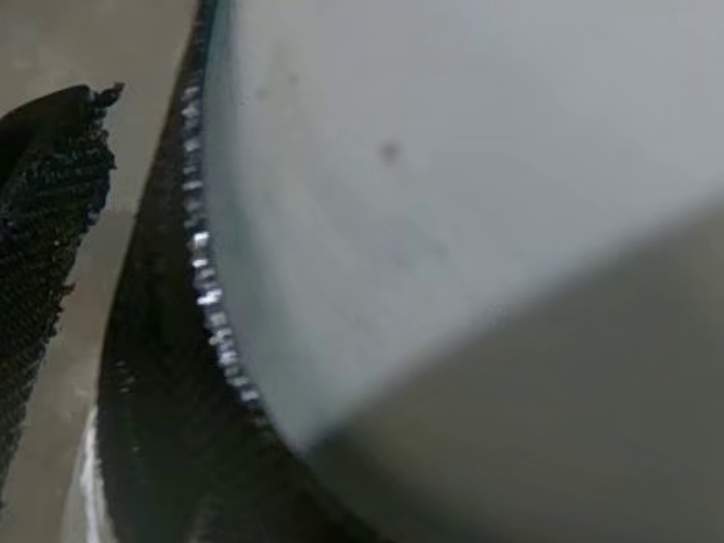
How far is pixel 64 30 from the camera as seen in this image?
28.3cm

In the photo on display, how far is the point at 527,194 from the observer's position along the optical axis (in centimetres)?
5.7

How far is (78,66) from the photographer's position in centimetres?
27.9

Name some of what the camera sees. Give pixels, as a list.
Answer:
- white bottle (672, 7)

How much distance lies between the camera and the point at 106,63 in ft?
0.926

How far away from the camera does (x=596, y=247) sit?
5.7 cm

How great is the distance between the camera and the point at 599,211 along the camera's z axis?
56mm

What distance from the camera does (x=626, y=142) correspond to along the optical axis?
52 millimetres

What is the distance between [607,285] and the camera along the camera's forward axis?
59 millimetres
